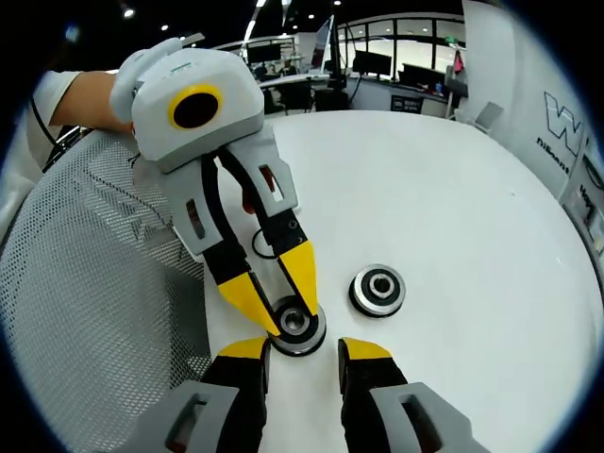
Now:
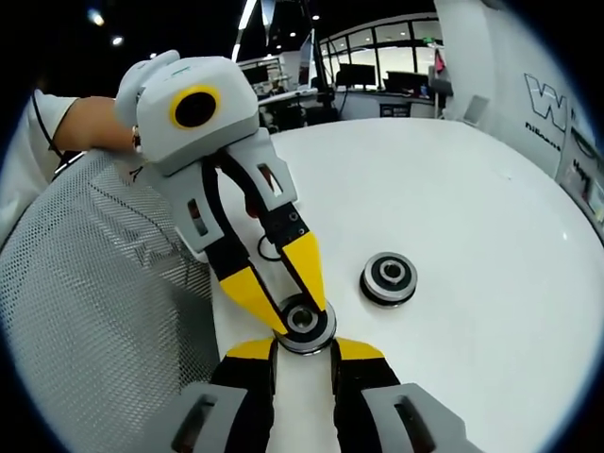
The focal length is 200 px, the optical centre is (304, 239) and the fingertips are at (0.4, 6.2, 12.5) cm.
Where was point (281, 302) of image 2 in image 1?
[275, 303]
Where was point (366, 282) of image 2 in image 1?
[355, 293]
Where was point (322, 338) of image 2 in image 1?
[313, 341]
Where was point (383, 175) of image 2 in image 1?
[387, 177]
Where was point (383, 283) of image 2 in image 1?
[371, 297]
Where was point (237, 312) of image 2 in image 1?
[231, 311]
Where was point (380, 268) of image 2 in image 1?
[370, 281]
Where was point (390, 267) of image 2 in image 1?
[380, 281]
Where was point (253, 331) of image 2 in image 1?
[246, 330]
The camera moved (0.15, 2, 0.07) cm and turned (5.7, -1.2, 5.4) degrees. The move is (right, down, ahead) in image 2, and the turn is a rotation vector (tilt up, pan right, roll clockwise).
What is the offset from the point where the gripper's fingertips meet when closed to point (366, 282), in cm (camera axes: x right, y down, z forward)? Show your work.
Match in image 1: (355, 293)
Lens distortion: small
With the camera's turn undone = (355, 293) rotated by (-5.7, 1.2, -5.4) degrees = (367, 310)
Parallax in y = 310 − 282 = 28 px
Pixels from centre = 310 − 239 = 71 px
Depth = (focal length × move down − pixels from centre × move ahead) / parallax = (200 × 2 − 71 × 0.07) / 28 = (400 − 4.97) / 28 = 395.03 / 28 = 14.1 cm
Right of the camera ≈ 4.6 cm
Down from the camera ≈ 3.2 cm
Offset = (right, down, depth) − fingertips = (4.6, 3.2, 14.1) − (0.4, 6.2, 12.5) = (4.2, -3.0, 1.6) cm
If I closed now, would that point be between the fingertips? no
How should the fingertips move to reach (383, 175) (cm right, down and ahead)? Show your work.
Match in image 1: (387, 177)
Lens distortion: small
With the camera's turn undone = (387, 177) rotated by (-5.7, 1.2, -5.4) degrees = (384, 190)
Parallax in y = 190 − 175 = 15 px
Pixels from centre = 190 − 239 = -49 px
Depth = (focal length × move down − pixels from centre × move ahead) / parallax = (200 × 2 − (-49) × 0.07) / 15 = (400 − (-3.43)) / 15 = 403.43 / 15 = 26.9 cm
Right of the camera ≈ 11.7 cm
Down from the camera ≈ -9.6 cm
Offset = (right, down, depth) − fingertips = (11.7, -9.6, 26.9) − (0.4, 6.2, 12.5) = (11.3, -15.8, 14.4) cm
If I closed now, would that point be between the fingertips? no
